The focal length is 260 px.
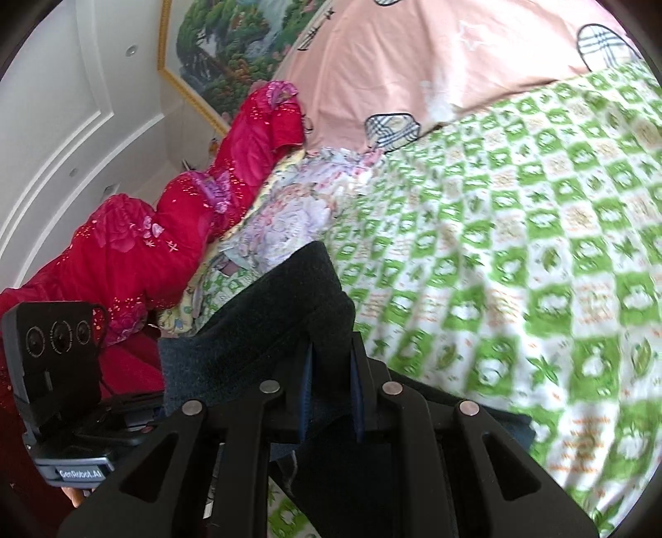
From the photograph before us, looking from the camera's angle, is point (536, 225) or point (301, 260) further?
point (536, 225)

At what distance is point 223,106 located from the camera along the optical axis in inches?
44.38

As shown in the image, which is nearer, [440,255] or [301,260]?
[301,260]

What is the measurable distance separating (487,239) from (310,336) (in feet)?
0.686

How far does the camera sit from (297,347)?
0.351 ft

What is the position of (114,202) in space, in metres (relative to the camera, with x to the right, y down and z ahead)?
(-0.579, -0.192, 0.487)

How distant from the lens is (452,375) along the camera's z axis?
160 mm

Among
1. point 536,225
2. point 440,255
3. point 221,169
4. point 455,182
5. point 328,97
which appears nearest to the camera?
point 536,225

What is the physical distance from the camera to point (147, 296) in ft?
1.483

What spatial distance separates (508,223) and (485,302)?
3.75 inches

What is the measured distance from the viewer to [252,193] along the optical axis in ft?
2.134

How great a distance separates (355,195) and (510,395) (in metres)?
0.518

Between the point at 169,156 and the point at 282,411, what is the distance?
3067 millimetres

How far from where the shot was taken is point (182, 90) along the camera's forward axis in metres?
1.129

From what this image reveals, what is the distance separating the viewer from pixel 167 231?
0.495 m

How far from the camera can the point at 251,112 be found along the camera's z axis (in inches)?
23.26

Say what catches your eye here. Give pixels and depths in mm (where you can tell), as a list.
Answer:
- red floral blanket [166, 232]: 493 mm
- framed painting [232, 50]
- sheet [517, 257]: 179 mm

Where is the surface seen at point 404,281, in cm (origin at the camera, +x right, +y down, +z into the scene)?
(8.7, 0.9, 28.1)
